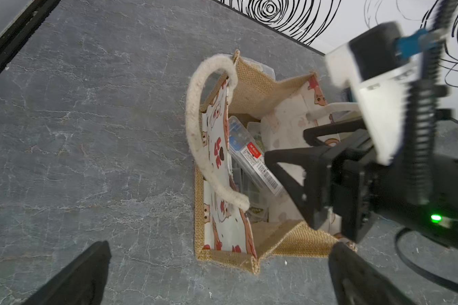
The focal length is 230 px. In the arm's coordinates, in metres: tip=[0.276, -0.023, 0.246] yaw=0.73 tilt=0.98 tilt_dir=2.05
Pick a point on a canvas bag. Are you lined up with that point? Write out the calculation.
Canvas bag: pixel (259, 87)
Spot straight below the gripper: (154, 245)
Offset right in the image ≈ 0.099 m
Offset up in the image ≈ 0.173 m
Image right, in the arm's axes = (cos(yaw), sin(yaw)) = (cos(0.73), sin(0.73)) = (0.745, 0.667)
Image up, in the arm's axes = (-sin(yaw), cos(yaw)) = (-0.667, 0.745)
Move = offset right * image right + offset up * image up = 0.099 * (0.745, 0.667) + 0.173 * (-0.667, 0.745) = (-0.042, 0.195) m
Target = tip + move = (0.276, -0.023) + (-0.042, 0.195) = (0.234, 0.172) m
Distance to move = sqrt((-0.042)^2 + 0.195^2) = 0.199 m
Lined up (within 0.02 m)? 0.199 >= 0.02, so no
